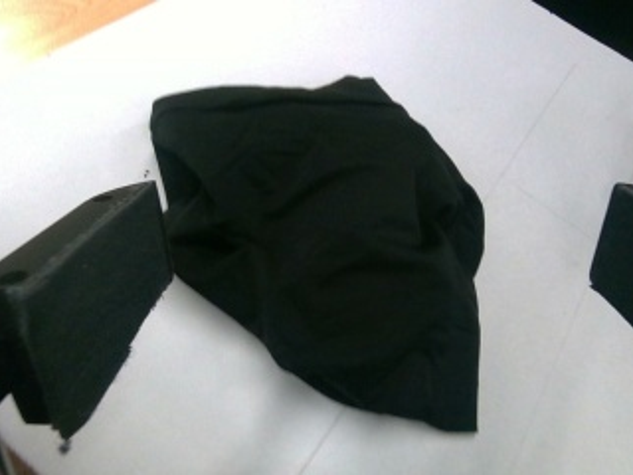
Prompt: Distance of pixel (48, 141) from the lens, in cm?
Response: 28 cm.

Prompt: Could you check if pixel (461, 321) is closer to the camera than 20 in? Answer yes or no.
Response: Yes.

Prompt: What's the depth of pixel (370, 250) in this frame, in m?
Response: 0.21 m.

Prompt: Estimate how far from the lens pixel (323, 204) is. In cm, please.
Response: 22 cm.

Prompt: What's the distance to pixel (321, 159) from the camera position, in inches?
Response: 9 in.

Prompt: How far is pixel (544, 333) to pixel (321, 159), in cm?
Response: 18 cm.

